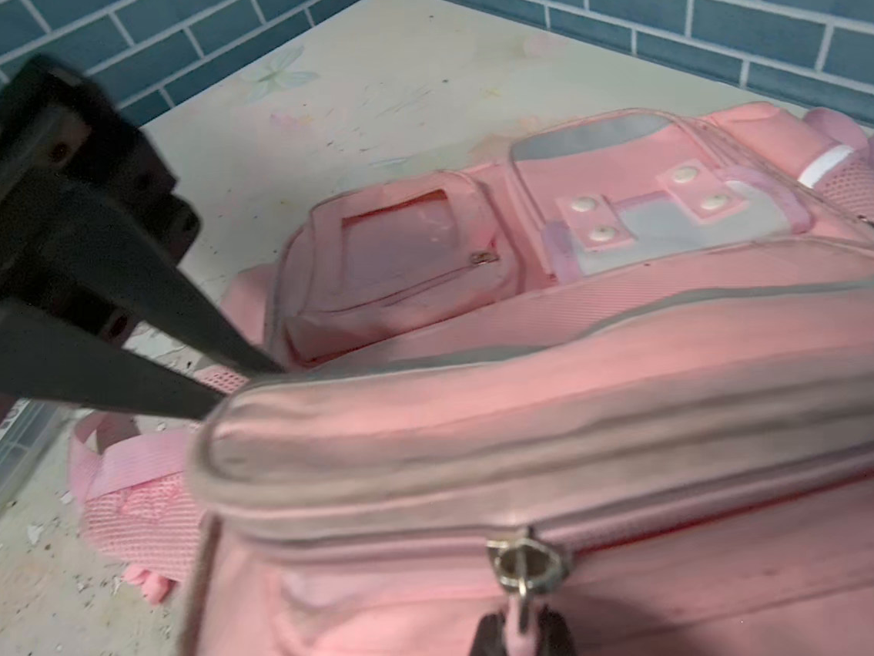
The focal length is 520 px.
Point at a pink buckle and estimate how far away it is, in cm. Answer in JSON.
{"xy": [690, 183], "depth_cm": 29.2}
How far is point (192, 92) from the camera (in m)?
0.663
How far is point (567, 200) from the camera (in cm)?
30.2
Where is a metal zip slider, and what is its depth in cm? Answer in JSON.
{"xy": [530, 568], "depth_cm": 9.2}
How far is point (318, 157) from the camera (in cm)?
50.5
